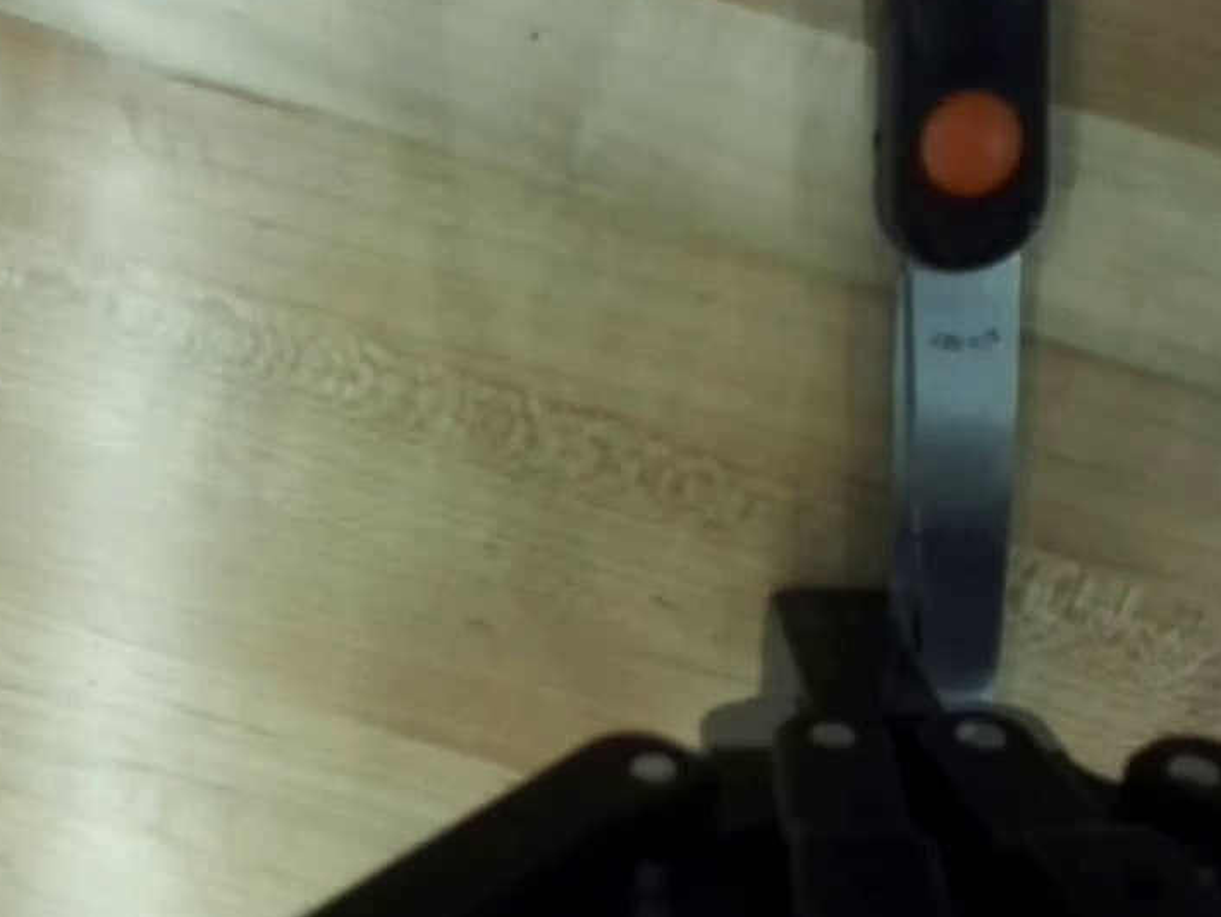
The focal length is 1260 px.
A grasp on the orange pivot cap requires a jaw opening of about 0.5 inches.
